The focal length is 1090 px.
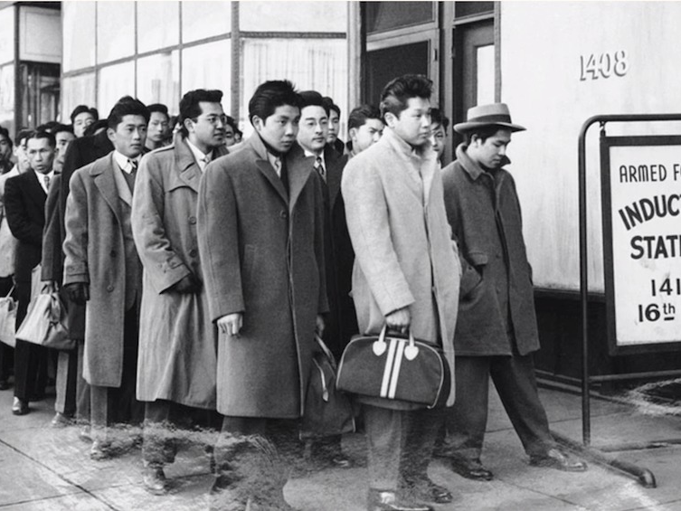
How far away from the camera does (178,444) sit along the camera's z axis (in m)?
5.84

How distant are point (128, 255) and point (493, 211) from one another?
2102mm

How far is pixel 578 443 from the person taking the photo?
611 cm

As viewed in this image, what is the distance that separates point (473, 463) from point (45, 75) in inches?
515

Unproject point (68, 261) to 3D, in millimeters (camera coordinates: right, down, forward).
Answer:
(-1565, 36, 6250)

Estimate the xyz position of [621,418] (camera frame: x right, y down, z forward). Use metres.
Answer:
(1.79, 1.04, 7.04)

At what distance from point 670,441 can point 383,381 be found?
7.36 feet

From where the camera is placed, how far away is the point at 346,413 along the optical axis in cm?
516

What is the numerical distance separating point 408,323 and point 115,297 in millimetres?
2062

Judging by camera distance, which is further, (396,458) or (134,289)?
(134,289)

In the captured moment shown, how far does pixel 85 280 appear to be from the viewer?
624cm

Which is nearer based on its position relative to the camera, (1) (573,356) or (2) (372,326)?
(2) (372,326)

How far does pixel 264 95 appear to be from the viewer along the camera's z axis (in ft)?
16.8

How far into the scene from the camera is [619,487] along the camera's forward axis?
5.48m

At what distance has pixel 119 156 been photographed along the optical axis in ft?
21.1

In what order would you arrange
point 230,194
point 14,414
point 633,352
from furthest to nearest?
point 14,414 > point 633,352 > point 230,194

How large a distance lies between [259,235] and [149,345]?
1.02 meters

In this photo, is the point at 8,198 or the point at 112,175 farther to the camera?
the point at 8,198

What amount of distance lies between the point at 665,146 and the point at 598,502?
80.7 inches

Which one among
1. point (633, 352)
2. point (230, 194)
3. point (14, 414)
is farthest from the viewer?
point (14, 414)

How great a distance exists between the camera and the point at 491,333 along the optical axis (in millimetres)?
5803

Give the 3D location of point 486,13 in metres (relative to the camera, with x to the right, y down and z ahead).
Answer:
(1.13, -1.88, 8.54)

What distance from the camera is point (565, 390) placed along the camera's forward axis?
7902mm
